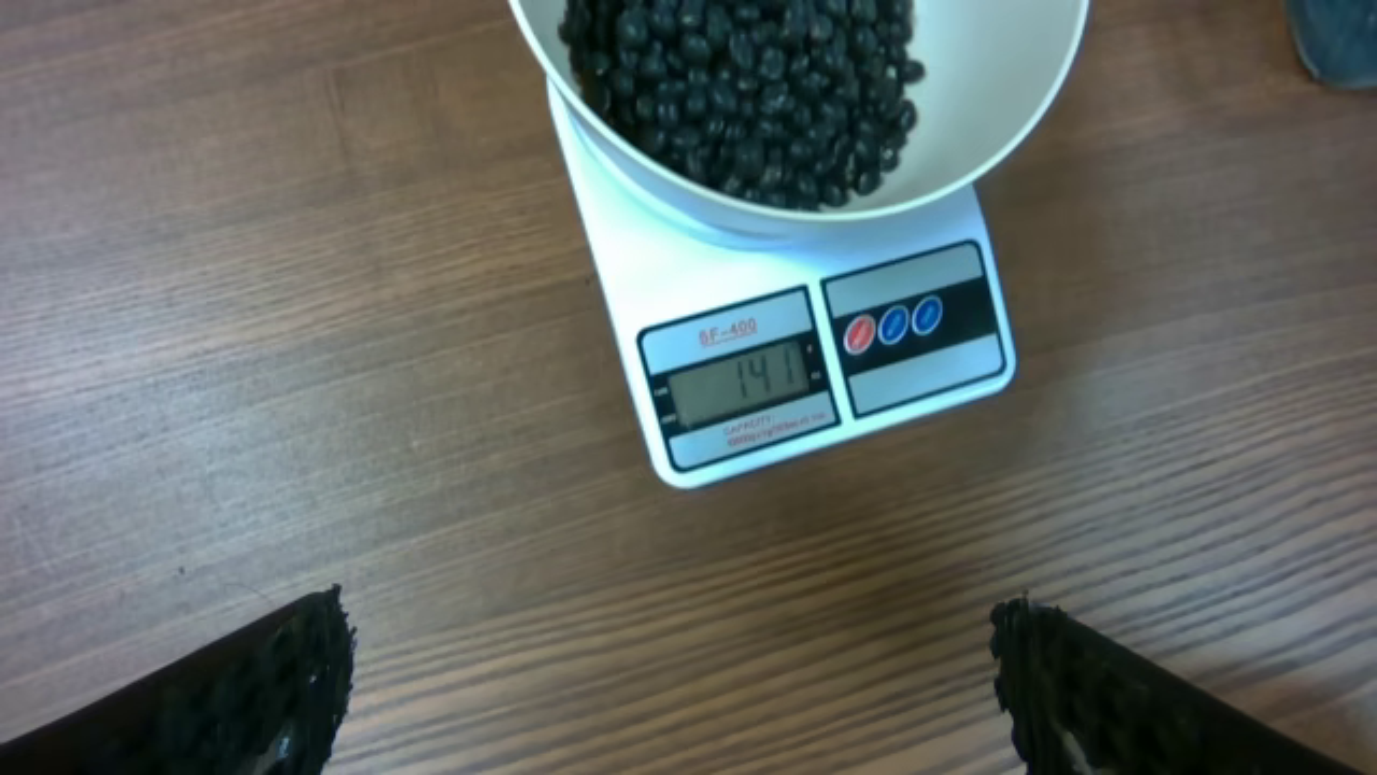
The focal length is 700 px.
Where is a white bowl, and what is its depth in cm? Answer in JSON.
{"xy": [997, 46], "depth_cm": 22.3}
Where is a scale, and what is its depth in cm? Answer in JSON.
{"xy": [801, 343], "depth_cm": 26.5}
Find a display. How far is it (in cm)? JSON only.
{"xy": [758, 377], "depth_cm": 26.4}
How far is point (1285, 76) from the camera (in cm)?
32.4
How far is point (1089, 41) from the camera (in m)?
0.312
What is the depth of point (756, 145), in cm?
22.8
